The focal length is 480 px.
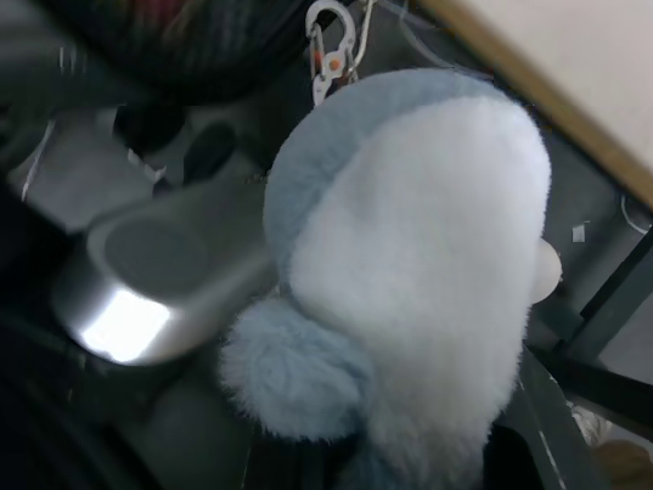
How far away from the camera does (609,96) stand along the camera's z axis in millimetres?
211

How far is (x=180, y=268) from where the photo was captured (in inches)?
9.99

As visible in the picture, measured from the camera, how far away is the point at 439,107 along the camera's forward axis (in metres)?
0.061

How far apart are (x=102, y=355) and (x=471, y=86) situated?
0.235 metres

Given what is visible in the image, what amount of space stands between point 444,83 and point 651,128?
0.198m

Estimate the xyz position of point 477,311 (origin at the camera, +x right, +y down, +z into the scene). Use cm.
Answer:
(1.9, 0.8, 6.0)

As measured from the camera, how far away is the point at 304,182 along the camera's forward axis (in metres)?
0.066

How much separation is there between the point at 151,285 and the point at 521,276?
0.692ft

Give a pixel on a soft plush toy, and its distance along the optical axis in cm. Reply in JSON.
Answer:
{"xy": [411, 255], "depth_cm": 5.9}

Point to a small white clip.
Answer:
(327, 41)

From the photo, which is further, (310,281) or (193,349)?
(193,349)

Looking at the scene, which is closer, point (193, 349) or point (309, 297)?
point (309, 297)

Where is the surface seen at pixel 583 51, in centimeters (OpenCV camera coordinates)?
(11.3, -8.5, 20.8)

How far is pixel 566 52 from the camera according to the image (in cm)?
21.0

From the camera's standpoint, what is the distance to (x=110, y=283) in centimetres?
23.3

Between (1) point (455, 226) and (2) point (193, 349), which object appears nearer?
(1) point (455, 226)

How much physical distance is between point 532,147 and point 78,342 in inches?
9.59

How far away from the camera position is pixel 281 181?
0.233 feet

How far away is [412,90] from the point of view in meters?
0.065
